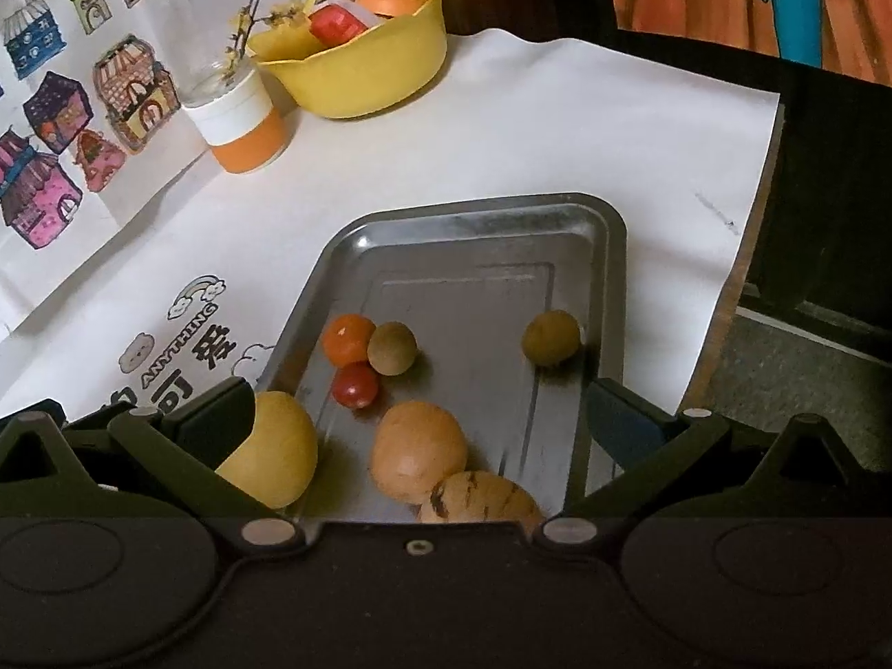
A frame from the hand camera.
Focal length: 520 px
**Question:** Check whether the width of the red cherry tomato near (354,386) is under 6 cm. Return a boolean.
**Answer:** true

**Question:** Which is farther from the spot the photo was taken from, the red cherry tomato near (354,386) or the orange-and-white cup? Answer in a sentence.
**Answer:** Of the red cherry tomato near (354,386) and the orange-and-white cup, the camera is farther from the orange-and-white cup.

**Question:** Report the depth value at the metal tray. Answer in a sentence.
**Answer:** The metal tray sits 31.8 cm from the camera.

